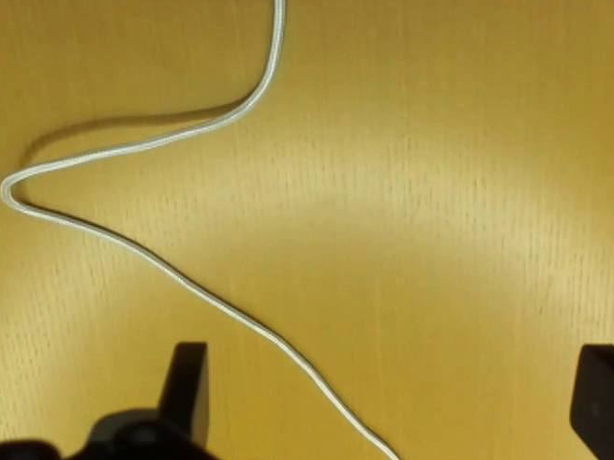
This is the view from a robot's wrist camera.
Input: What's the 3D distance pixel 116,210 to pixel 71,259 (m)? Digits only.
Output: 0.051
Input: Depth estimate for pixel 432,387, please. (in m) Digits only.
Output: 0.541
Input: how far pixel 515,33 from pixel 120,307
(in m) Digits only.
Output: 0.332
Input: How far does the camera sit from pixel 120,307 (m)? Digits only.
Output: 0.503
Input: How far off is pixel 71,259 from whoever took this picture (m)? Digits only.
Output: 0.489
